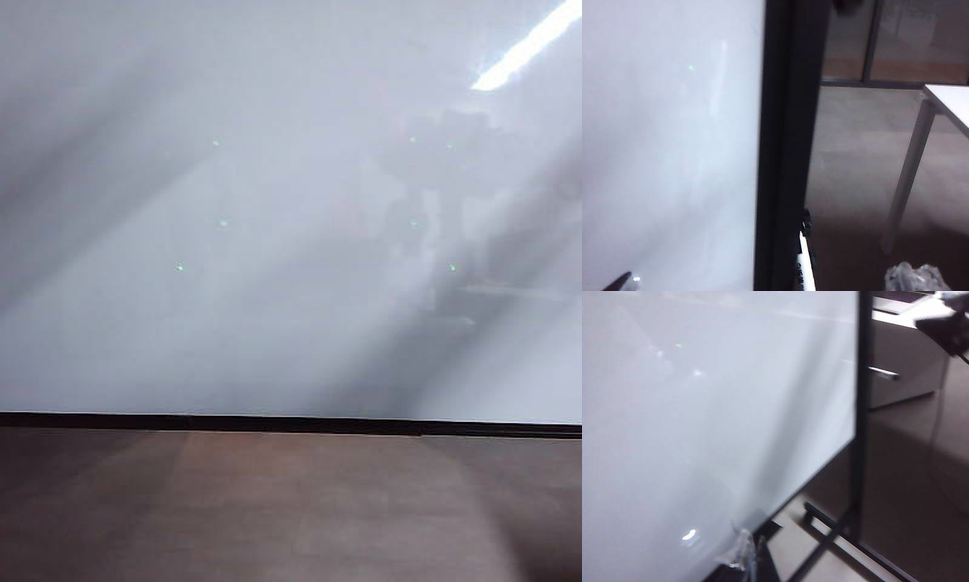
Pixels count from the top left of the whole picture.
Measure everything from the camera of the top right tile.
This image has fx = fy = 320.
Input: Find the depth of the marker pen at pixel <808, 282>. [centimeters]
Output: Close to 27.9 centimeters.
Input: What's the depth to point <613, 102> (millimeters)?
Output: I'd say 209 millimeters.
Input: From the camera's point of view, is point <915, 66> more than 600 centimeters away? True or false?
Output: False.
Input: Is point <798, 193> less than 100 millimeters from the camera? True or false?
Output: False.
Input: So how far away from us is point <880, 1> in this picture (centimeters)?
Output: That's 247.6 centimeters.
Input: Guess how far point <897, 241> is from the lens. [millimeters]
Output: Roughly 1328 millimeters.
